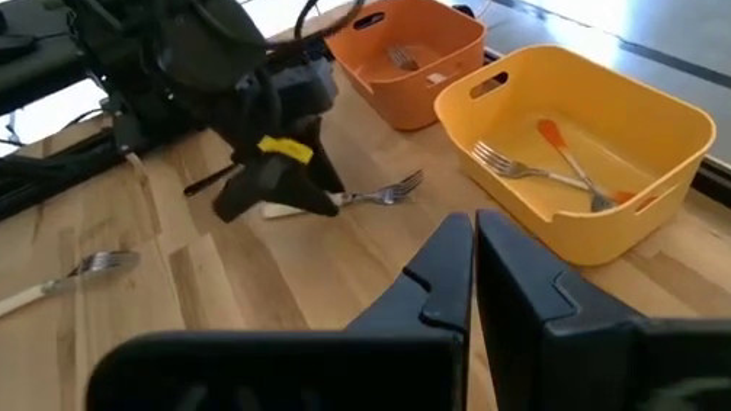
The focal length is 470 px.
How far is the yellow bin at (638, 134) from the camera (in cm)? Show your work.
Real size ≈ 21.5 cm
Opposite edges: (444, 90), (678, 207)
Apparent size = sqrt((678 - 444)^2 + (207 - 90)^2) = 262 px
Distance from the camera = focal length * real size / apparent size = 470 * 21.5 / 262 = 38.6 cm
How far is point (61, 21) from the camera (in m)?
0.890
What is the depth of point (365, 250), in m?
0.418
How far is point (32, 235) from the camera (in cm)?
52.9
